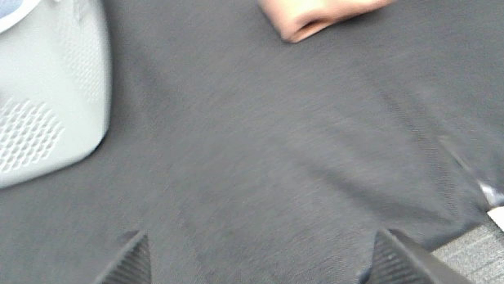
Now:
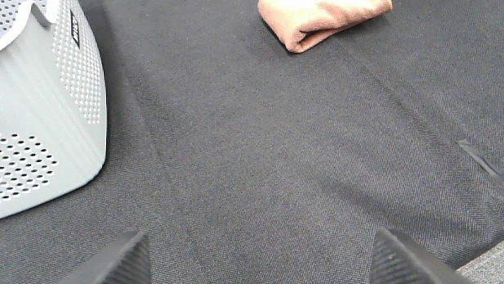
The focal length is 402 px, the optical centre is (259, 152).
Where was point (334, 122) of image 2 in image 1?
[324, 111]
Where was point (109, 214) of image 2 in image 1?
[105, 187]
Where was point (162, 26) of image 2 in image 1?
[162, 6]
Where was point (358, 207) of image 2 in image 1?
[341, 193]
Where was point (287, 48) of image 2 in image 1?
[283, 38]
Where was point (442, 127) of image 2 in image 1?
[425, 122]
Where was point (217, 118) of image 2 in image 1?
[213, 101]
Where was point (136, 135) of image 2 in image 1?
[133, 113]
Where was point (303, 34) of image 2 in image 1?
[300, 25]
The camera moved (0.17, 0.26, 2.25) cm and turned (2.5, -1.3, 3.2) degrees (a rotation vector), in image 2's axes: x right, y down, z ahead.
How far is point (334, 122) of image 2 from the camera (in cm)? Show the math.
Same point in image 1: (324, 111)
Lens distortion: small
Without the rotation = (324, 111) rotated by (-2.5, 1.3, -3.2) degrees = (331, 125)
Parallax in x = 331 − 334 = -3 px, too small to triangulate
Depth ≈ 45.9 cm
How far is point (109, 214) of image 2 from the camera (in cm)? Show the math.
Same point in image 1: (105, 187)
Lens distortion: small
Without the rotation = (105, 187) rotated by (-2.5, 1.3, -3.2) degrees = (117, 213)
Parallax in x = 117 − 109 = 8 px, too small to triangulate
Depth ≈ 41.6 cm
